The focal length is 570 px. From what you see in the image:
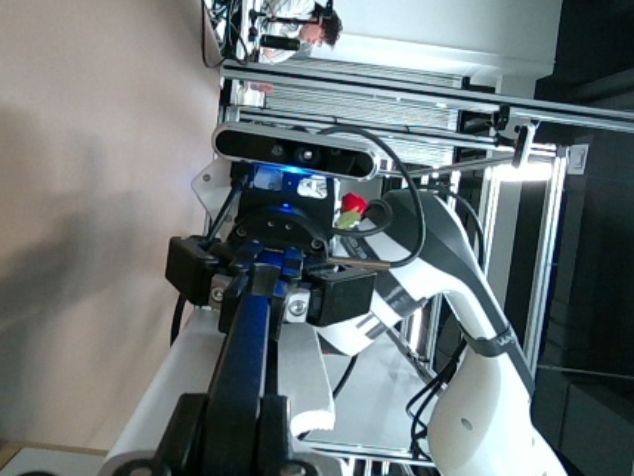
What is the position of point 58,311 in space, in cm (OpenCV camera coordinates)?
(-21.8, 6.2, 46.7)

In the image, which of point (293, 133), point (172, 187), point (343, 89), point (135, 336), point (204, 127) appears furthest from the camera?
point (343, 89)

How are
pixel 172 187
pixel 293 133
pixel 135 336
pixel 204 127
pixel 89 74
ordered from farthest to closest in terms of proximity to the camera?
pixel 204 127 > pixel 172 187 > pixel 135 336 > pixel 89 74 > pixel 293 133

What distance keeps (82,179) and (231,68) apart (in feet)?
3.073

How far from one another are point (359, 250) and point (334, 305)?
269 mm

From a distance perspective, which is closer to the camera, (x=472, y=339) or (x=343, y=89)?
(x=472, y=339)

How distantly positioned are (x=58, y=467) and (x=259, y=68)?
1.123m

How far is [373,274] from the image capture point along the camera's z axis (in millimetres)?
345

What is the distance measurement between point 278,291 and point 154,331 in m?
0.717

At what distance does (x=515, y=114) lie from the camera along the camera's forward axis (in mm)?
1401

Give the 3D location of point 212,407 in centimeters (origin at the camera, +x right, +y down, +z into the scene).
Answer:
(-2.6, 4.2, 14.3)

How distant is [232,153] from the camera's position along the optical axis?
357mm

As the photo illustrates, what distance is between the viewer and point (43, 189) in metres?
0.403

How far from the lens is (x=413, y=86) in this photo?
4.560ft

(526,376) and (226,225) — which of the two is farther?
(526,376)

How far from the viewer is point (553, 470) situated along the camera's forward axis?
0.726m

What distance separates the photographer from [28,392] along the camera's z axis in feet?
1.406

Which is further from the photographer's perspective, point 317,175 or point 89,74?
point 89,74

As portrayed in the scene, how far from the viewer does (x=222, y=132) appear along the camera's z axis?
14.00 inches

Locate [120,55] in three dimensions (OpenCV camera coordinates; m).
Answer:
(-0.193, -0.179, 0.539)

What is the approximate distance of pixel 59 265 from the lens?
1.496 ft

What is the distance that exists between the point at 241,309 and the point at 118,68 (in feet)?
1.398

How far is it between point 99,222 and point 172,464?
0.472 meters
